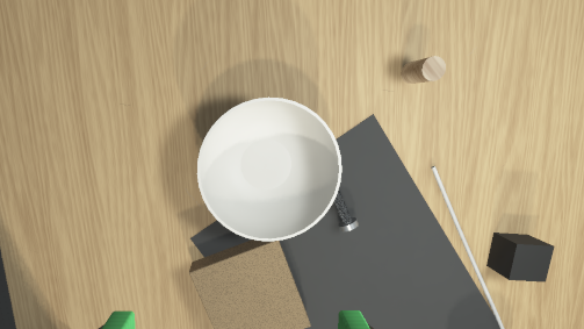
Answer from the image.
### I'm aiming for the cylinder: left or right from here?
Right.

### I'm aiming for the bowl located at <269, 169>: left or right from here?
Right.

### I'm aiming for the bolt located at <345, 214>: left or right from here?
Right.

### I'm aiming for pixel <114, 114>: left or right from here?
Left.

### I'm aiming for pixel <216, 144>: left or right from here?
Left.

